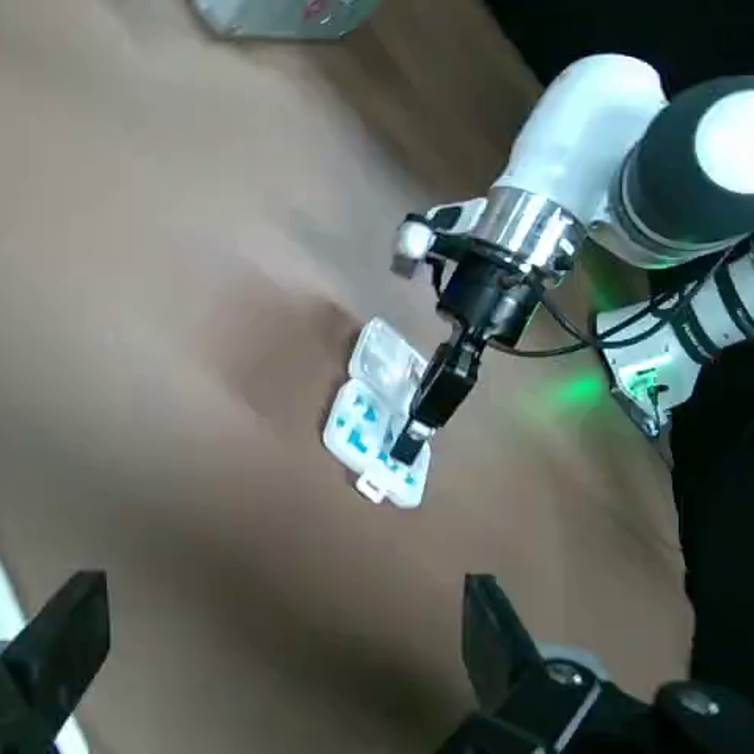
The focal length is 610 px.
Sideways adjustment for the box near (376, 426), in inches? right by 1.9
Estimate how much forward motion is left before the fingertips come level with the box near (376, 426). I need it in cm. 37.1
